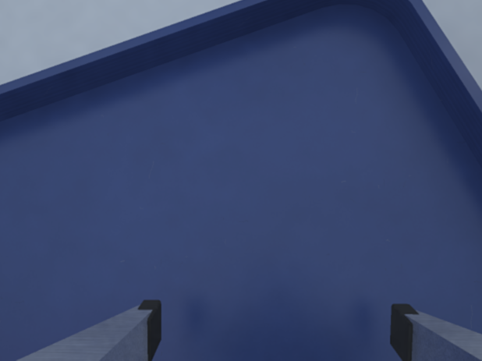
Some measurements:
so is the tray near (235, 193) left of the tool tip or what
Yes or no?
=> yes
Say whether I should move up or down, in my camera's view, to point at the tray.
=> up
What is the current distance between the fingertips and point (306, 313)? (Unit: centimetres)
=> roughly 3.2 centimeters
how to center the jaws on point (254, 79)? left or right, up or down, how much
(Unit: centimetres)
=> left 0.6 centimeters; up 9.6 centimeters
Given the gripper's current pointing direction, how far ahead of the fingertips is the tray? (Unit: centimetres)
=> roughly 4.9 centimeters
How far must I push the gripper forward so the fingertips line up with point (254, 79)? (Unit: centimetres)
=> roughly 7.2 centimeters
